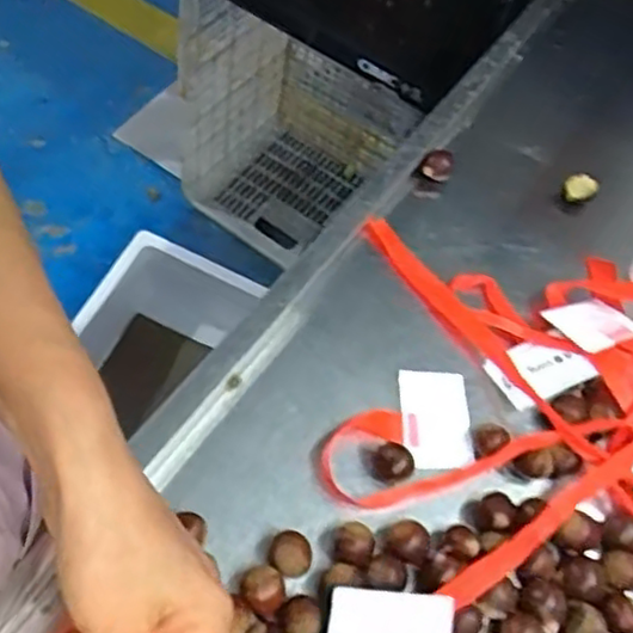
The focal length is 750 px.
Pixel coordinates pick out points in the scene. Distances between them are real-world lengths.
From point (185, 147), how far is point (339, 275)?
0.93m

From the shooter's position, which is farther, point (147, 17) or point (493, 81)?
point (147, 17)

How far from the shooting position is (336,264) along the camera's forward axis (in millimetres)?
534

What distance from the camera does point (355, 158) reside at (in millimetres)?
1562

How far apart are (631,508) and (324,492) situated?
17.6 centimetres

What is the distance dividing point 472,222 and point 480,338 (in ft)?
0.33

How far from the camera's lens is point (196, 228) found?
58.73 inches

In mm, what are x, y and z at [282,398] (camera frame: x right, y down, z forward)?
(-23, 51, 490)

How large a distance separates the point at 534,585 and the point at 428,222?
0.840 feet

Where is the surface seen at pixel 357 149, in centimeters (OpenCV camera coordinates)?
(8.3, -34.6, 154.5)

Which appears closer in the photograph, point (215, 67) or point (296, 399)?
point (296, 399)

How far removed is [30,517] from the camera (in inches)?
16.60

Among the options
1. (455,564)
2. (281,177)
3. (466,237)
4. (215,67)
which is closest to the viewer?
(455,564)

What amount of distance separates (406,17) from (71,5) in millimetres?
1177

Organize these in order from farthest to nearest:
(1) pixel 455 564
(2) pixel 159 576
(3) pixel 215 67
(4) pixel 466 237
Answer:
(3) pixel 215 67 → (4) pixel 466 237 → (1) pixel 455 564 → (2) pixel 159 576

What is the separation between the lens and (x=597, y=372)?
50.7cm

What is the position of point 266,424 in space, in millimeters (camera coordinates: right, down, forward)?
(-33, 67, 481)

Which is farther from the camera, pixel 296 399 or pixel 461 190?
pixel 461 190

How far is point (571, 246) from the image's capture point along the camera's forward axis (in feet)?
1.89

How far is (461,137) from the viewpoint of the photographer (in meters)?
0.61

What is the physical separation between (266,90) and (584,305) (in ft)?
3.62

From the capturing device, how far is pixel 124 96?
1607 millimetres

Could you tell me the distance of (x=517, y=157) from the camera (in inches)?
23.97
